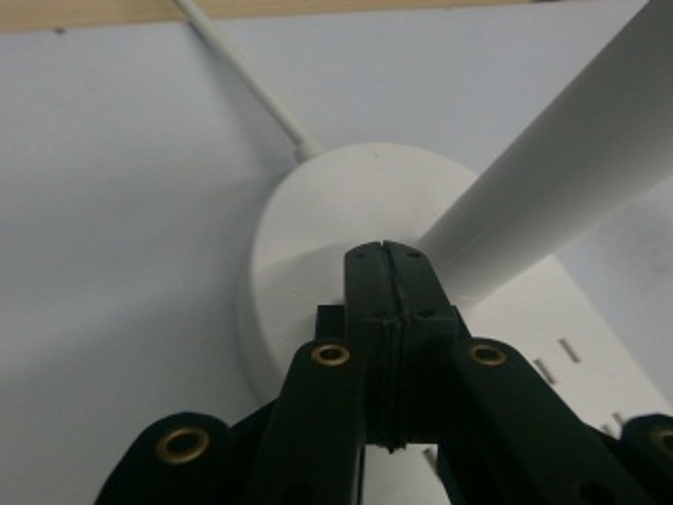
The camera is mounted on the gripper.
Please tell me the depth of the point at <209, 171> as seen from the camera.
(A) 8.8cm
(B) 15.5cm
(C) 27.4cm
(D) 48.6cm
(B) 15.5cm
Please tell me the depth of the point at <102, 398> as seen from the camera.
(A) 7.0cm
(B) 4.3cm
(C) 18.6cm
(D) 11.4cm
(D) 11.4cm
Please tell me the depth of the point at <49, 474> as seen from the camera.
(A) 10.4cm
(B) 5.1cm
(A) 10.4cm
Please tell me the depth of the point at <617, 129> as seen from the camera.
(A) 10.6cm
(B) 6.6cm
(B) 6.6cm
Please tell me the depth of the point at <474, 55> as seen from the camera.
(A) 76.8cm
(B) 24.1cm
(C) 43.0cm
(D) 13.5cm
(B) 24.1cm
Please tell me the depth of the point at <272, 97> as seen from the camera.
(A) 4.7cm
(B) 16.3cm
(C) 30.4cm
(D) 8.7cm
(B) 16.3cm
